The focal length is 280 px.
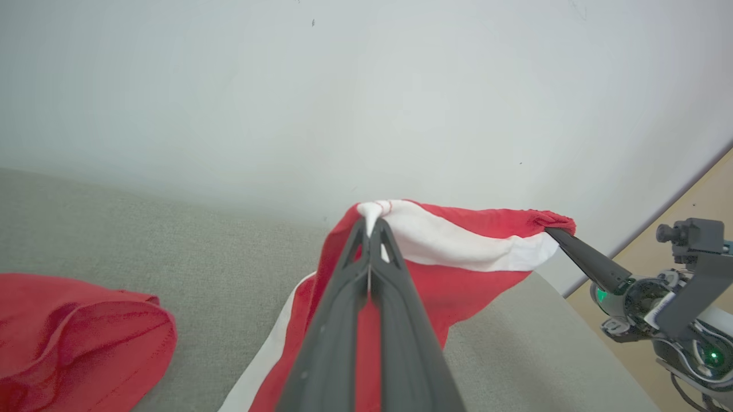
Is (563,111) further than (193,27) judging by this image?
Yes

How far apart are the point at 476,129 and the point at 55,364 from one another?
2.021ft

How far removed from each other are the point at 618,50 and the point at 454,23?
387mm

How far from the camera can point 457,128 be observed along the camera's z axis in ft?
1.792

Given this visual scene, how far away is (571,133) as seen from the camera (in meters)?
0.632

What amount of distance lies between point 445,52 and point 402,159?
198 millimetres

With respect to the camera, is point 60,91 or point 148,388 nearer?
point 148,388

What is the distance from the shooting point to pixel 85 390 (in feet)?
0.488

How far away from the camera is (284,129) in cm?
45.7

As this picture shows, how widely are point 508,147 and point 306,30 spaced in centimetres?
46.9

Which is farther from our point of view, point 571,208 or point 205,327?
point 571,208

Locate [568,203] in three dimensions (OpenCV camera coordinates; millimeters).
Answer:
(581, 19, 784)

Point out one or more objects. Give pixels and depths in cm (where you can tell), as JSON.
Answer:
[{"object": "shorts", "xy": [458, 269]}, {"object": "jersey", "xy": [75, 337], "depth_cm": 15.2}]

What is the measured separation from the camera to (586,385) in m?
0.392

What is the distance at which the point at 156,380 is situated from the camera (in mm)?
169

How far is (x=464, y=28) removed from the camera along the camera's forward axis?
1.450 feet

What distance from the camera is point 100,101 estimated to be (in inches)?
14.48

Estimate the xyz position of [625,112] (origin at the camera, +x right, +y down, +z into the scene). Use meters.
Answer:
(0.623, -0.203, 0.641)
